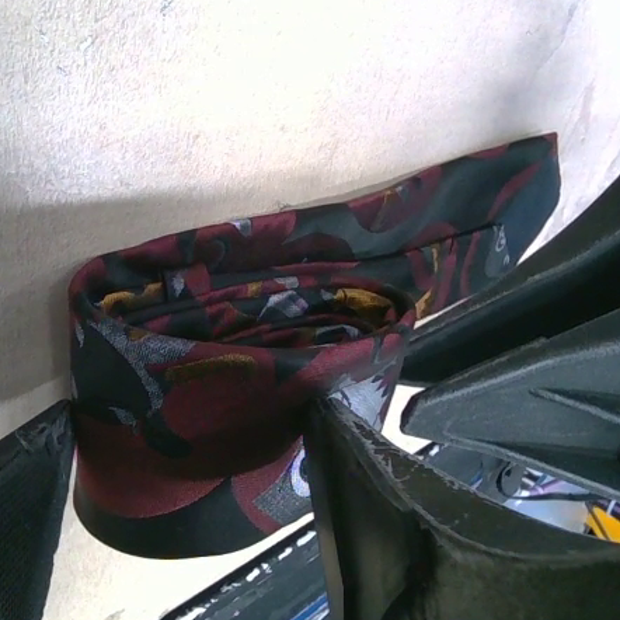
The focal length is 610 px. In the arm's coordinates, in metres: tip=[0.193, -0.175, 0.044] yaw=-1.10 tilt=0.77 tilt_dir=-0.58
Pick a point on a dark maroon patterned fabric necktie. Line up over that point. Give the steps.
Dark maroon patterned fabric necktie: pixel (247, 317)
Where the gripper would land: (201, 412)
Gap right in the picture ~ 0.025 m
Gap up in the picture ~ 0.013 m
Picture right, in the arm's axes = (cos(yaw), sin(yaw)) = (cos(-1.10), sin(-1.10)) = (0.454, -0.891)
Picture up, in the arm's axes = (-sin(yaw), cos(yaw)) = (0.891, 0.454)
Move = gap right * picture right + gap up * picture up = 0.025 * (0.454, -0.891) + 0.013 * (0.891, 0.454) = (0.023, -0.016) m
Target = tip + move = (0.193, -0.175) + (0.023, -0.016) = (0.216, -0.191) m
Distance to move = sqrt(0.023**2 + (-0.016)**2) = 0.028 m
Lined up to begin with (within 0.02 m)? 0.028 >= 0.02, so no
